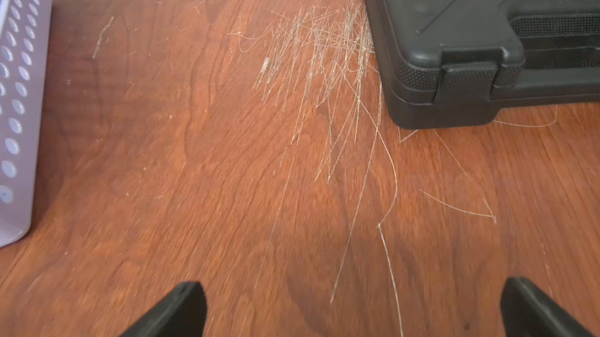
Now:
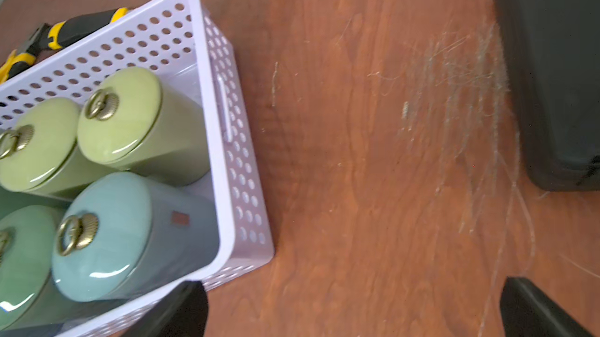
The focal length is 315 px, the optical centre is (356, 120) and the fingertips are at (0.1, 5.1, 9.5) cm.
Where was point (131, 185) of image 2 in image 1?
out of view
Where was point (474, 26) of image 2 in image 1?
[343, 4]
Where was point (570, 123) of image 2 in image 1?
[420, 28]
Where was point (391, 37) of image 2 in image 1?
[259, 6]
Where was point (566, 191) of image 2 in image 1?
[426, 128]
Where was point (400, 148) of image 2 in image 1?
[254, 99]
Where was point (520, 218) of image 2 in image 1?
[383, 161]
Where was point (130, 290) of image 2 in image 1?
out of view
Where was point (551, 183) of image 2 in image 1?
[410, 103]
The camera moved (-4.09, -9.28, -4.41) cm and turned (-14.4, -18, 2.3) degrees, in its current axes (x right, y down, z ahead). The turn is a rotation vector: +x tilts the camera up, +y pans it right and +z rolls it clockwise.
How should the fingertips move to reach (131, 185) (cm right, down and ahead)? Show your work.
Same point in image 1: out of view, so can't triangulate
Estimated depth ≈ 22.2 cm
Right of the camera ≈ -15.8 cm
Down from the camera ≈ 4.3 cm
Offset = (right, down, depth) − fingertips = (-15.8, 4.3, 22.2) − (0.1, 5.1, 9.5) = (-15.9, -0.8, 12.7) cm
Between the fingers? no
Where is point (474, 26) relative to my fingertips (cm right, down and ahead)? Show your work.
Same point in image 1: (343, 4)
Lens distortion: small
Without the rotation = (343, 4) rotated by (14.4, 18, -2.3) degrees = (443, -106)
Parallax in y = -106 − 26 = -132 px
Pixels from centre = -106 − 120 = -226 px
Depth = (focal length × move down − pixels from centre × move ahead) ÷ parallax = (315 × (-9.28) − (-226) × (-4.41)) ÷ (-132) = (-2923.2 − 996.66) ÷ (-132) = -3919.86 ÷ (-132) = 29.7 cm
Right of the camera ≈ 11.2 cm
Down from the camera ≈ -8.3 cm
Offset = (right, down, depth) − fingertips = (11.2, -8.3, 29.7) − (0.1, 5.1, 9.5) = (11.1, -13.4, 20.2) cm
Between the fingers? no
